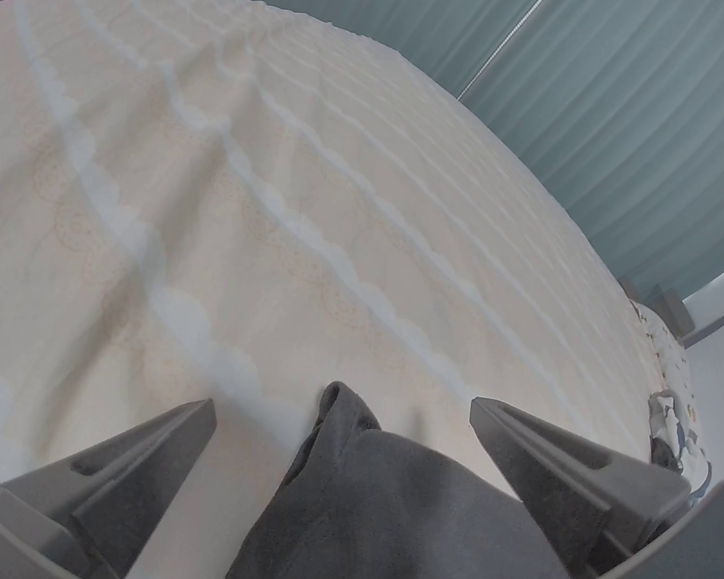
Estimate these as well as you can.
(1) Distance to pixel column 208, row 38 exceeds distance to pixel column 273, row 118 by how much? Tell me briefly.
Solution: Depth difference is 0.030 metres.
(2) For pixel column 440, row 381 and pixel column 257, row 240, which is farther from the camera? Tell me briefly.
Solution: Pixel column 440, row 381 is the farther one.
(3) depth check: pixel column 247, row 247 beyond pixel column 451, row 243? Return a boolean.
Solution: false
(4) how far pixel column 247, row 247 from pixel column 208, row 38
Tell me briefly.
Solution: Looks like 0.299 metres.
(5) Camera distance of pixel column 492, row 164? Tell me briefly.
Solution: Its depth is about 0.521 metres.
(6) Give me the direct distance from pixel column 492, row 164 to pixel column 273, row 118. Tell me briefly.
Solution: Best guess: 0.498 metres.
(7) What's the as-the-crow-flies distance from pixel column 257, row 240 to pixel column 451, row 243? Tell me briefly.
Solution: Approximately 0.164 metres.
